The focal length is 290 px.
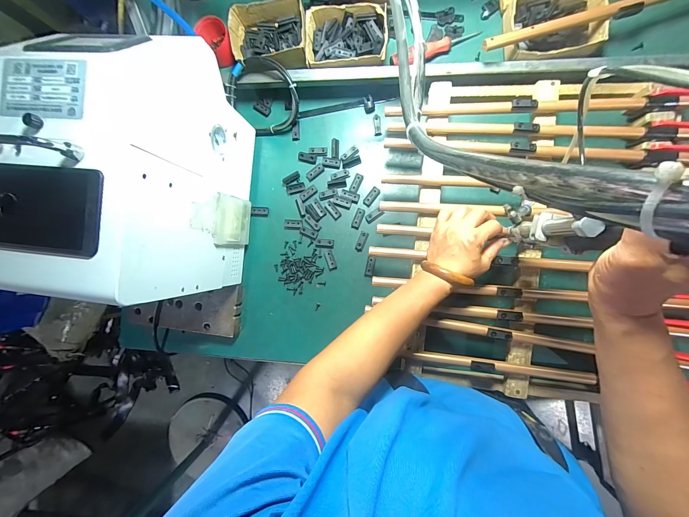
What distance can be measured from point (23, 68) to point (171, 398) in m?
1.763

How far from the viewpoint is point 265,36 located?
554mm

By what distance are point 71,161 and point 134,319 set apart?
417 mm

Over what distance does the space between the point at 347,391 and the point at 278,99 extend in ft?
1.774

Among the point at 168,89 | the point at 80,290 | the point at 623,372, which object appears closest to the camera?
the point at 623,372

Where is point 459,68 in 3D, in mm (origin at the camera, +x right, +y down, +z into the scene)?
(190, -314, 481)

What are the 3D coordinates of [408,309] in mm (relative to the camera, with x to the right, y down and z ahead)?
(84, 68, 385)

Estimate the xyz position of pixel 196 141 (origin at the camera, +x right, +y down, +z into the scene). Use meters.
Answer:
(-0.204, -0.161, 0.401)

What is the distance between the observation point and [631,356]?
0.783ft

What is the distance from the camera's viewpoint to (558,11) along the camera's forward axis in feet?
1.561

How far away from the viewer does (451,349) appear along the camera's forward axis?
0.525 meters

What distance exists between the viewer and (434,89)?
1.597 ft

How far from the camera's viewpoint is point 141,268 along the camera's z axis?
1.057 feet

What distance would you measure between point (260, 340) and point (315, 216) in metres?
0.274

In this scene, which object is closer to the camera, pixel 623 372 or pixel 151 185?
pixel 623 372

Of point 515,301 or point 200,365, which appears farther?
point 200,365

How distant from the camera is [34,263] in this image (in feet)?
1.336

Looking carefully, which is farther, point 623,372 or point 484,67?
point 484,67

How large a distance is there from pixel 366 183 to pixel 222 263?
0.293m

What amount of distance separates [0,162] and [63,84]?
112 millimetres

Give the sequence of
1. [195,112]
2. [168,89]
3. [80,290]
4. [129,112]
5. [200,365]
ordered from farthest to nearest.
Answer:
1. [200,365]
2. [80,290]
3. [195,112]
4. [168,89]
5. [129,112]

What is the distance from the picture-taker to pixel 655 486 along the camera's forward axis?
9.52 inches

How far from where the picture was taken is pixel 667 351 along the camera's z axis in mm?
234
